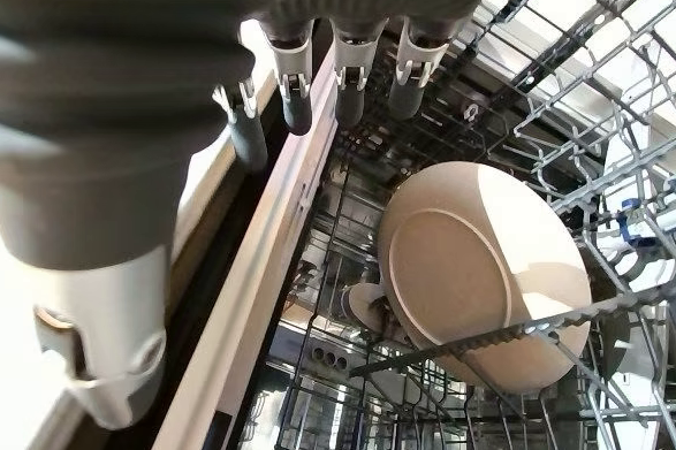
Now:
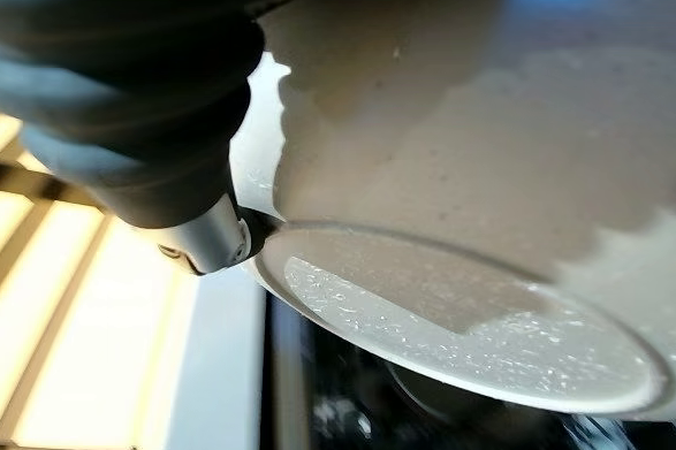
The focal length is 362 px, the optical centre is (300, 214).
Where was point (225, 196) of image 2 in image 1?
moved
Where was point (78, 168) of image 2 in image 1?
moved
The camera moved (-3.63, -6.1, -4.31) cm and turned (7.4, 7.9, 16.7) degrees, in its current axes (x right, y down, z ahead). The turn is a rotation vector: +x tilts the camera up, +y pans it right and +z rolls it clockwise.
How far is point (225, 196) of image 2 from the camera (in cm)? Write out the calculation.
Match in image 1: it moved, so can't triangulate
Depth by eye ≈ 9.4 cm
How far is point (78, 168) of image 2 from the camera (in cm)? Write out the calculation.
Match in image 1: it moved, so can't triangulate
Depth by eye ≈ 6.4 cm
